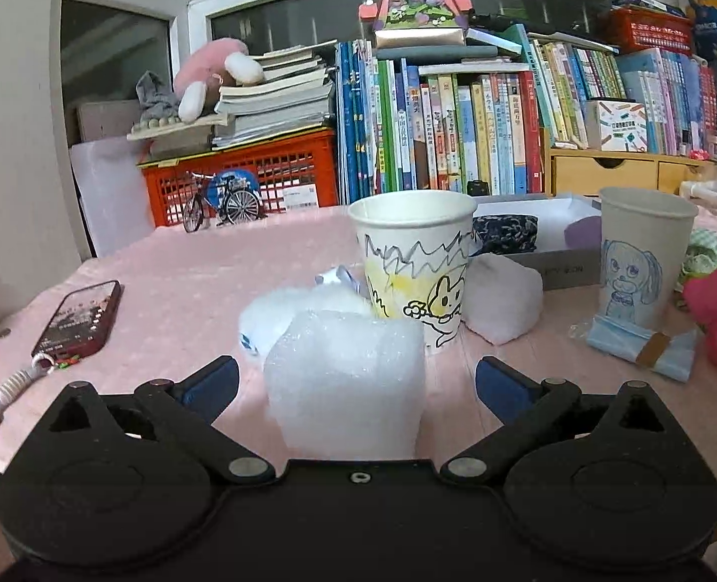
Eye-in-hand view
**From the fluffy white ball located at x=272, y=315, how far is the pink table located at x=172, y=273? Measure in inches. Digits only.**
10.5

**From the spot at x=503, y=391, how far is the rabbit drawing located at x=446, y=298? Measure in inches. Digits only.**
4.0

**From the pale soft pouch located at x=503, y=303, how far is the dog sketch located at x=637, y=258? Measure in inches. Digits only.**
3.7

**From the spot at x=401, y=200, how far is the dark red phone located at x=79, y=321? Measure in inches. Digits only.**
12.6

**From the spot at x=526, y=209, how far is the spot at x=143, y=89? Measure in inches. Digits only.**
29.3

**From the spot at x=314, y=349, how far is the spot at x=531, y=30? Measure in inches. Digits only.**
28.3

